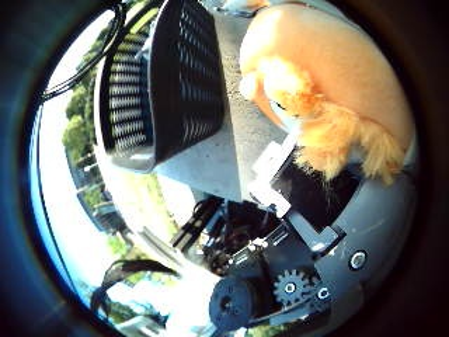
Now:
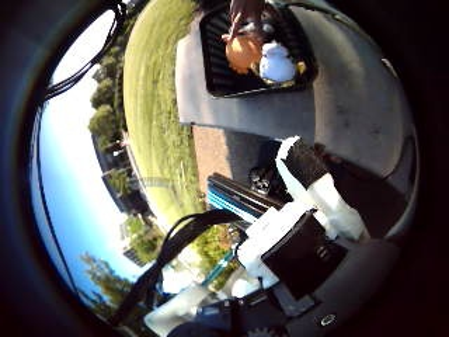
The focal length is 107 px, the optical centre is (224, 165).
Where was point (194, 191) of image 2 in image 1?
[163, 211]
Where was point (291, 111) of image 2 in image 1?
[206, 161]
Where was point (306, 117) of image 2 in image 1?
[227, 169]
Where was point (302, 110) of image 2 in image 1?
[220, 160]
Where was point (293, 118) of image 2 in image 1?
[211, 170]
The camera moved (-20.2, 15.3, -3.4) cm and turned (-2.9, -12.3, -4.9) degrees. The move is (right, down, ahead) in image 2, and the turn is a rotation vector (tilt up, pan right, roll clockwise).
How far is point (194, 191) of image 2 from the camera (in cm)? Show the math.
In image 1: (163, 211)
Lens distortion: too large to triangulate
Depth ≈ 221.6 cm
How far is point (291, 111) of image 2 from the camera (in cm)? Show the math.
In image 1: (206, 161)
Lens distortion: too large to triangulate
Depth ≈ 28.9 cm
